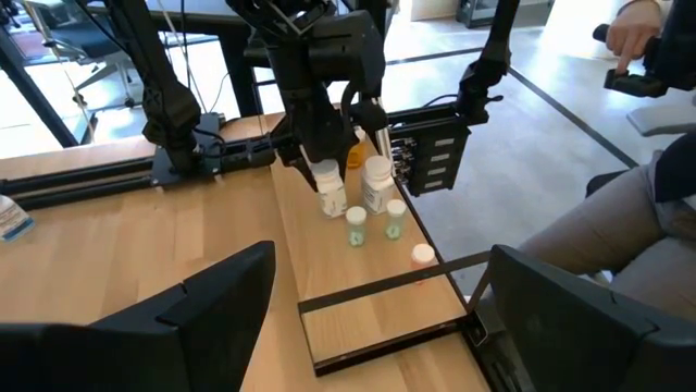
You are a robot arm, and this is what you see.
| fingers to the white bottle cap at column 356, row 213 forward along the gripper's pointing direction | 34 centimetres. |
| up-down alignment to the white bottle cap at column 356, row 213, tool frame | Down 12 centimetres. |
